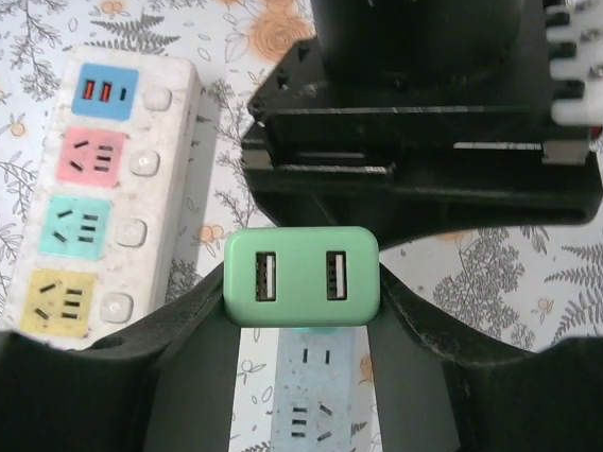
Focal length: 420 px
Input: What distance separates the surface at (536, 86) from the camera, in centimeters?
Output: 9.5
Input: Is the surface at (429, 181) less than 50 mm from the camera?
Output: no
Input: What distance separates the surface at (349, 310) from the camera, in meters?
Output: 0.107
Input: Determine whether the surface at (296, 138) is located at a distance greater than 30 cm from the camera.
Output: no
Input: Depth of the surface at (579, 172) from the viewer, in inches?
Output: 4.1
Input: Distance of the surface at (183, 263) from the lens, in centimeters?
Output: 26.7
